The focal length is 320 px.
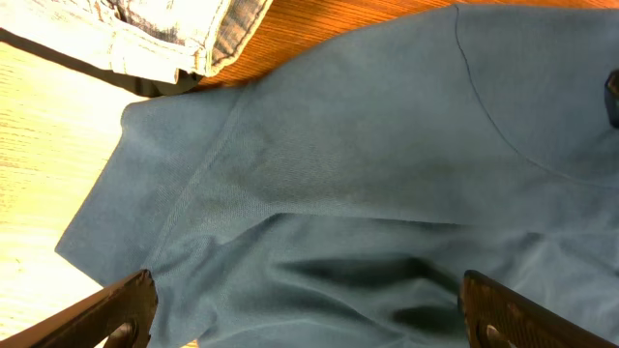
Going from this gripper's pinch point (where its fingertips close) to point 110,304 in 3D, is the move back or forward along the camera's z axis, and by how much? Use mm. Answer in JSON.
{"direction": "back", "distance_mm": 21}

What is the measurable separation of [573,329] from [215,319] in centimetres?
23.9

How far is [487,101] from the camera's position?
26.4 centimetres

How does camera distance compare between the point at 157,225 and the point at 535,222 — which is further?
the point at 535,222

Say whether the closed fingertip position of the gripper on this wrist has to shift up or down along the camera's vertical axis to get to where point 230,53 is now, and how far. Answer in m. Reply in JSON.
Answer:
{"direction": "up", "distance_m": 0.096}

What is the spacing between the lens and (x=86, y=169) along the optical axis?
221 millimetres

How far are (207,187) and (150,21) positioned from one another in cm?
13.1

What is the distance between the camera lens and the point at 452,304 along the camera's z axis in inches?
10.84

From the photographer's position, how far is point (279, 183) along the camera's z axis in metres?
0.244

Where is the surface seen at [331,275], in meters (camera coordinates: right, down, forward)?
(0.018, 0.085, 0.263)

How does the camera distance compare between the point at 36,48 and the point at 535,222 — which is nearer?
the point at 36,48

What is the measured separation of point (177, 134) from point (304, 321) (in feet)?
0.580

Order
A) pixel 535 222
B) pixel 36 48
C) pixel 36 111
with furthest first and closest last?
pixel 535 222
pixel 36 111
pixel 36 48

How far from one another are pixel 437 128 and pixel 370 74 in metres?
0.073

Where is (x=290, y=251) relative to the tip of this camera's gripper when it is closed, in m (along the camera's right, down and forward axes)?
(-0.015, 0.029, 0.161)

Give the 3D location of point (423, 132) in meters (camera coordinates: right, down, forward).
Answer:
(0.094, -0.035, 0.260)

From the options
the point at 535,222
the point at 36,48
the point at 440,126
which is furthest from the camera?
the point at 535,222

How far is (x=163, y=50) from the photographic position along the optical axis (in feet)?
0.436

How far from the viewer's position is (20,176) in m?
0.214

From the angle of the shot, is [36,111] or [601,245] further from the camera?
[601,245]

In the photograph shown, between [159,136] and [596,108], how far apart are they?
36.6 cm

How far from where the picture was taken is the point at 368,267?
270mm

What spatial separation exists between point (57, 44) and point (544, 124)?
359 millimetres

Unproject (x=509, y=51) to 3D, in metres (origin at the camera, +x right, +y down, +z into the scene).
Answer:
(0.166, -0.103, 0.259)

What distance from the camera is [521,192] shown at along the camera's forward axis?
28.0 centimetres

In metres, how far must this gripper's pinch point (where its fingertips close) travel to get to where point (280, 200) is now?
0.151

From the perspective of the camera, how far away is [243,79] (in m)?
0.229
